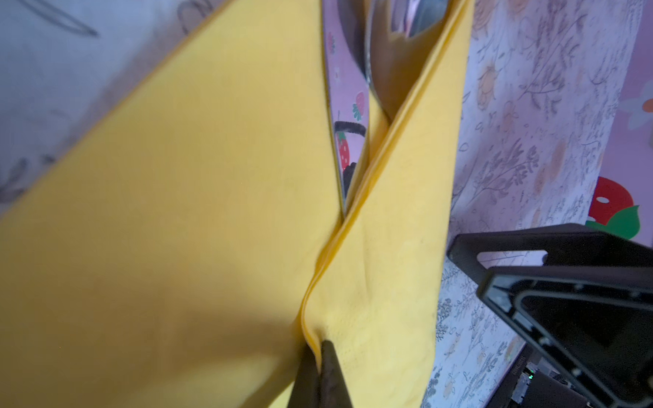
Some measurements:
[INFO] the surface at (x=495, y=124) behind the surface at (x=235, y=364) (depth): 77 mm
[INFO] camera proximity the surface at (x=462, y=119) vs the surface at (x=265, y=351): the surface at (x=265, y=351)
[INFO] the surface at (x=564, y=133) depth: 237 mm
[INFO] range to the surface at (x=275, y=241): 72 mm
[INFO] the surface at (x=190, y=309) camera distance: 61 mm
